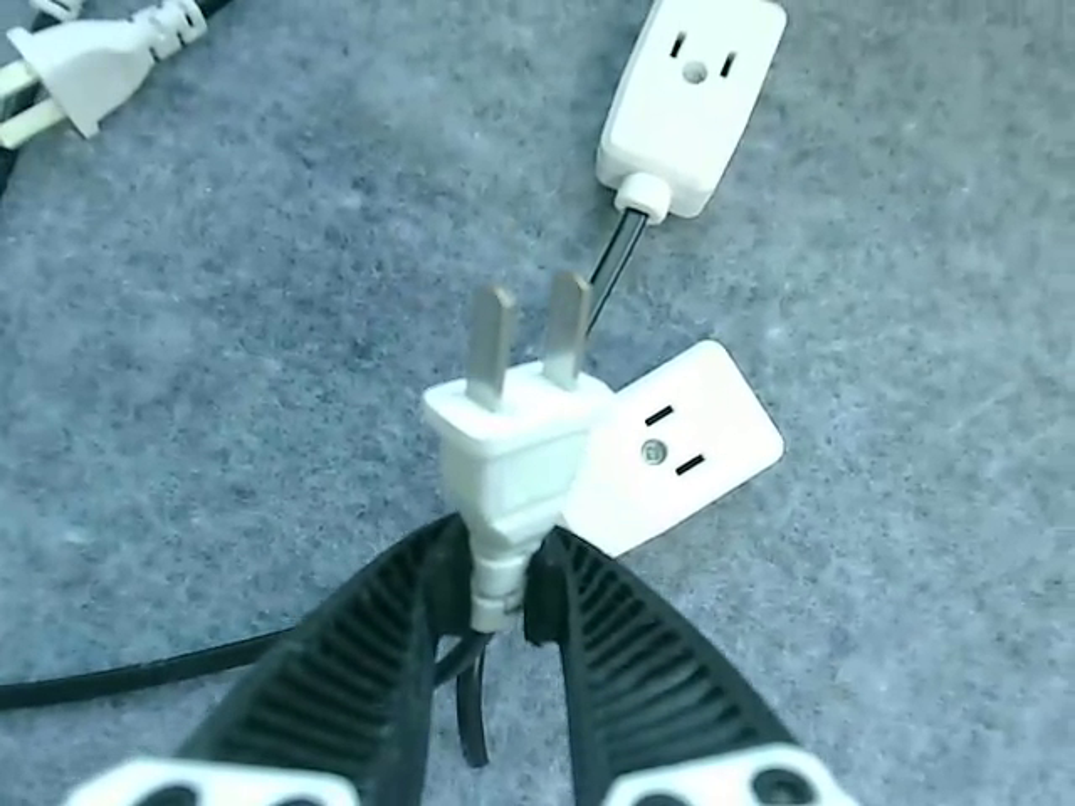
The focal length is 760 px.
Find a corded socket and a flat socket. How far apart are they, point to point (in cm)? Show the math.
Corded socket: at (692, 79), depth ~ 16.6 cm
Flat socket: at (676, 449), depth ~ 15.3 cm
Offset across the image ~ 8.0 cm
Depth offset = 16.6 - 15.3 = 1.3 cm
Straight-line distance = sqrt(offset across the image**2 + depth offset**2) = sqrt(8.0**2 + 1.3**2) = 8.1 cm
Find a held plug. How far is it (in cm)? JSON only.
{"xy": [504, 445], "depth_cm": 10.1}
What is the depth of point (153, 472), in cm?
16.4
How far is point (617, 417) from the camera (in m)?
0.153
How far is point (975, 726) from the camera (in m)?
0.168
